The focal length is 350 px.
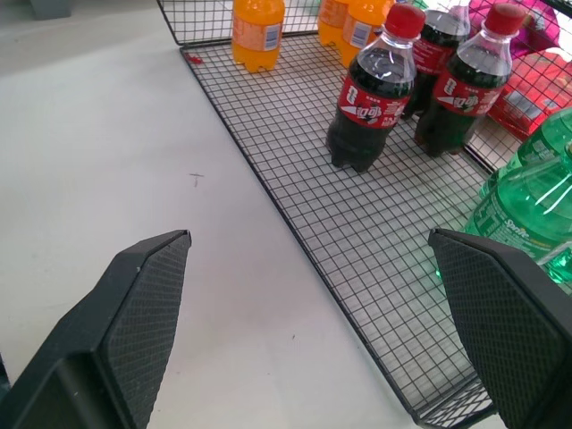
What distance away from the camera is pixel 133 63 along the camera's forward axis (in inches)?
17.12

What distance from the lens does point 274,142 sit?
0.388 meters

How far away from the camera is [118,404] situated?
61mm

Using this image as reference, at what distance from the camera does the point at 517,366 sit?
0.216ft

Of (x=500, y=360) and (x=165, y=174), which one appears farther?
(x=165, y=174)

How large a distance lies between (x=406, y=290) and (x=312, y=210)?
0.110 meters

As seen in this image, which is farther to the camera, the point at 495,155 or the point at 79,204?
the point at 495,155

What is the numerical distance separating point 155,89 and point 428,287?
1.190ft

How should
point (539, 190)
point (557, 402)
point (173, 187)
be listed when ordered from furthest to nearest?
point (173, 187), point (539, 190), point (557, 402)

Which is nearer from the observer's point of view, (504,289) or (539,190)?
(504,289)

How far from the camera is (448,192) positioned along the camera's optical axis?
0.382m

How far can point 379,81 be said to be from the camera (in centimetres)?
29.7

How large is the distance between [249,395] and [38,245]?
0.651 feet

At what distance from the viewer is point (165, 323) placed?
8.2 cm

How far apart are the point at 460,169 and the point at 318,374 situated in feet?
0.961

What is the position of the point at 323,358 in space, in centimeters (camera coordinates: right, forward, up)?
(2.9, 25.7, -10.5)

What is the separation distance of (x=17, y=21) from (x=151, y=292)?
0.572 metres

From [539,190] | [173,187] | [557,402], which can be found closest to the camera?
[557,402]

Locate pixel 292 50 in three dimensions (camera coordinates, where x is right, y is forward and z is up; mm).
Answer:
(13, 510, 240)

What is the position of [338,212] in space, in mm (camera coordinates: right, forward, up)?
(53, 341, 3)

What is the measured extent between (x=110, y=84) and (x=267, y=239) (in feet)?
0.890

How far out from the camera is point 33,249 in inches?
10.56

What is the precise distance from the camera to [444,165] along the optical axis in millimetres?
408
